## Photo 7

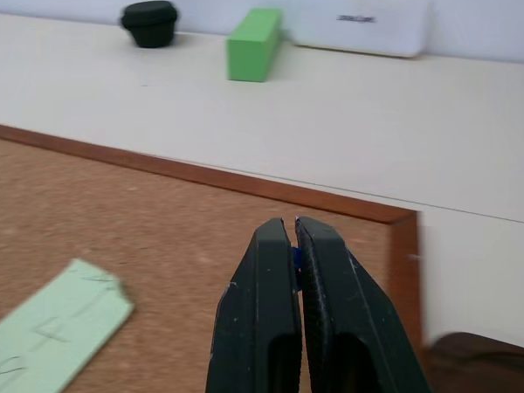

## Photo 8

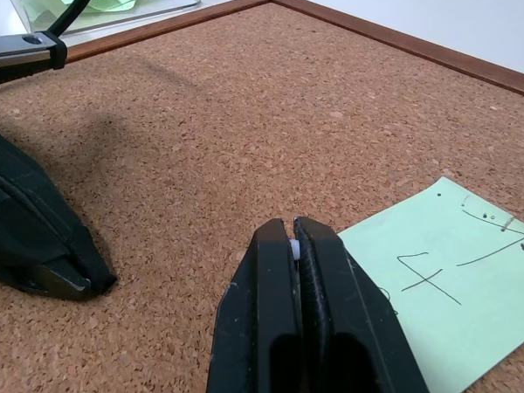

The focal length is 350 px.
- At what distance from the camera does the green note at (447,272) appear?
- 99 mm
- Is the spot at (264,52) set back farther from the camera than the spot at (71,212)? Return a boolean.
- true
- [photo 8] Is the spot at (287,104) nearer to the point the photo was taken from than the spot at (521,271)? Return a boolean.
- false
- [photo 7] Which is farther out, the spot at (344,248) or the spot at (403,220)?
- the spot at (403,220)
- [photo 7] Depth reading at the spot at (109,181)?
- 244 mm
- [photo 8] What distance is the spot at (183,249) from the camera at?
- 107 mm
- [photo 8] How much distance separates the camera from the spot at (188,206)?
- 119 mm
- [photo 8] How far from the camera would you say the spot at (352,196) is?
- 122 mm
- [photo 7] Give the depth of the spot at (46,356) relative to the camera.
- 142 mm
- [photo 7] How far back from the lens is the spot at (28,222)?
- 207 mm
